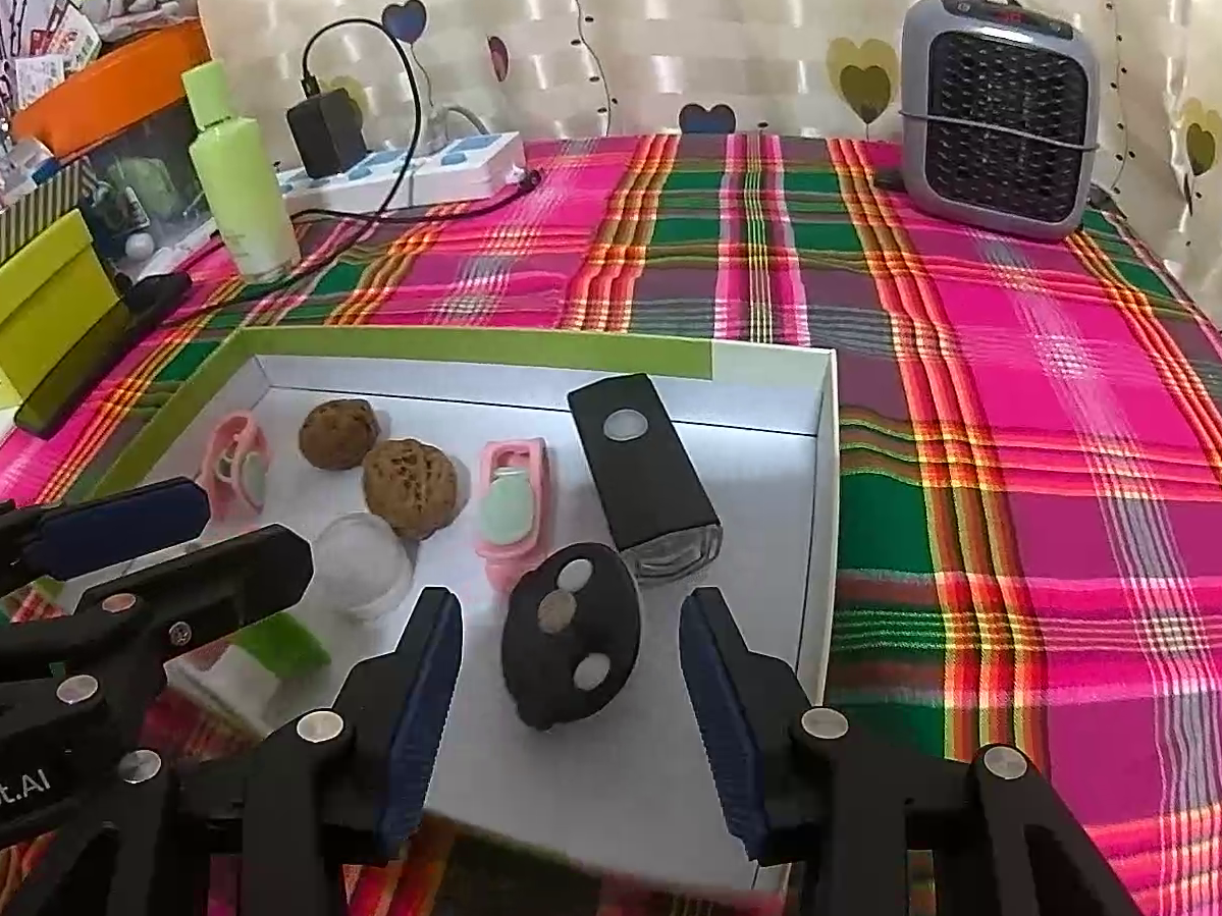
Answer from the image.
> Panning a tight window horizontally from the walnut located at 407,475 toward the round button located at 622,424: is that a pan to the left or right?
right
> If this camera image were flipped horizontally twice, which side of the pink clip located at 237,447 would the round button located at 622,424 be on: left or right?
right
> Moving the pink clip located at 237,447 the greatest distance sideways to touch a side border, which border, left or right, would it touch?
right
